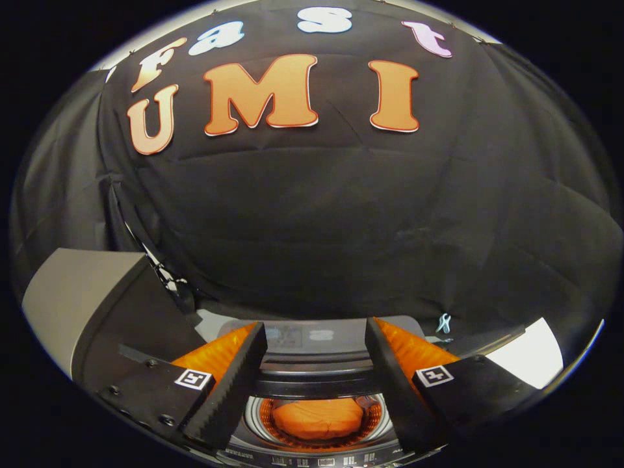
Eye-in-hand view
1. how far away is the surface at (233,279) from the camera in this shot
(A) 975 mm
(B) 1847 mm
(C) 514 mm
(D) 3500 mm
A
2. Tell me the distance between the surface at (250,176) and the surface at (233,279).
(A) 191 mm
(B) 340 mm
(C) 605 mm
(D) 1076 mm
C
3. Using depth, how far is the surface at (441,242) from the surface at (320,155)?
(A) 1692 mm
(B) 1025 mm
(C) 621 mm
(D) 2792 mm
C
4. What's the straight distance from the surface at (478,187) over to the surface at (333,296)?
(A) 852 mm
(B) 1498 mm
A
5. Is the surface at (176,278) or the surface at (441,242) the nearer one?
(A) the surface at (441,242)
(B) the surface at (176,278)
A
6. what depth is the surface at (333,296) at
(A) 2056 mm
(B) 4448 mm
(C) 440 mm
(D) 951 mm
D
